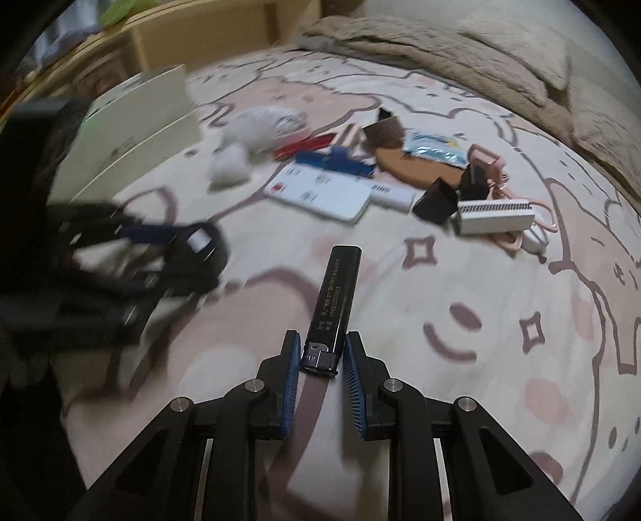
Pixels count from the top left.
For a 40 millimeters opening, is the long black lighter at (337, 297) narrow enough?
Yep.

